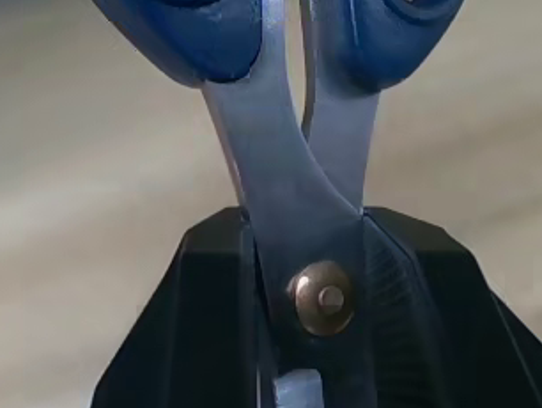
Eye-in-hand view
**Say which is nearer to the lens: point [500, 199] or point [183, 15].**
point [183, 15]

**Measure how far point [351, 366] and point [114, 220] are from each other. Measure in mm. A rough figure will do. Just the number.**
143

**Point [61, 309] — depth? Measure in mm. A rough figure will do. Just the number.**
209

**I want to know how far point [50, 268] is from the camera. Measure in mm. A rough figure will do. Just the number.**
216

**distance from point [61, 309] to point [50, 268]? Measure in mm. A rough figure will do. Just the number.**
14

**Estimate the distance that separates point [500, 199] and point [94, 211]. Measure in mm. A rough figure will do. Just the number.**
131

**How do point [351, 366] and point [114, 220] compare, which is closer to the camera?**
point [351, 366]

